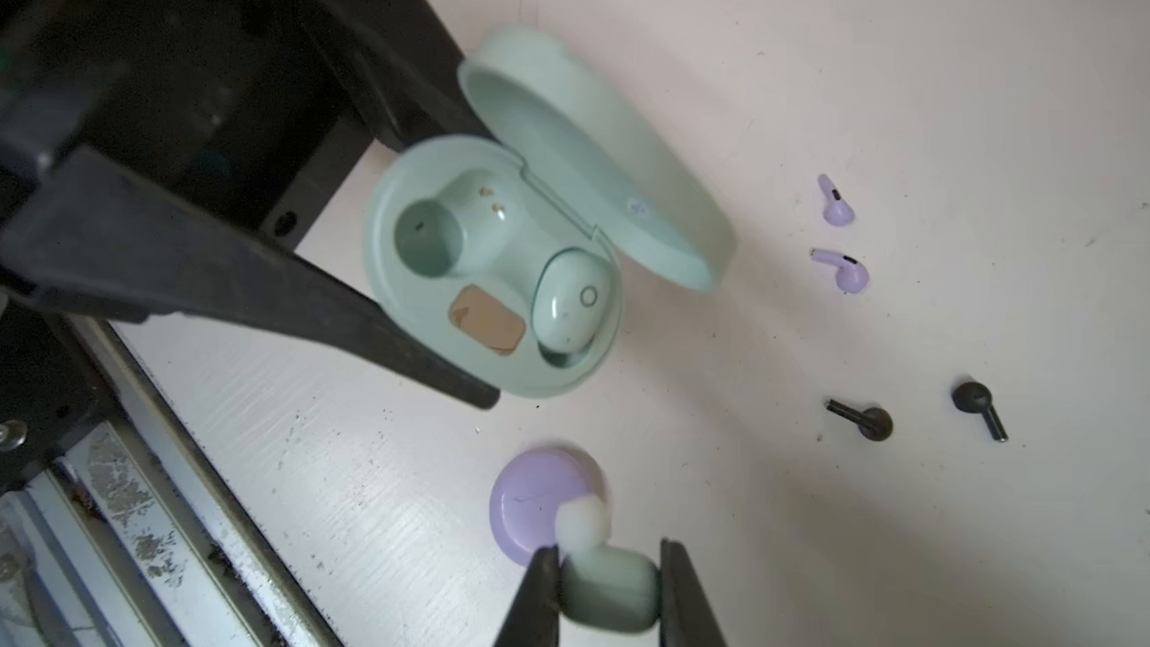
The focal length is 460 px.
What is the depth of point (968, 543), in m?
0.230
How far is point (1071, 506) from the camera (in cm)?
23.7
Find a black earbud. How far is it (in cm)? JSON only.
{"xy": [970, 398], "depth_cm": 24.3}
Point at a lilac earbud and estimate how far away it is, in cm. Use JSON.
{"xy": [851, 273], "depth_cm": 25.9}
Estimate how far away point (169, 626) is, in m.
0.209
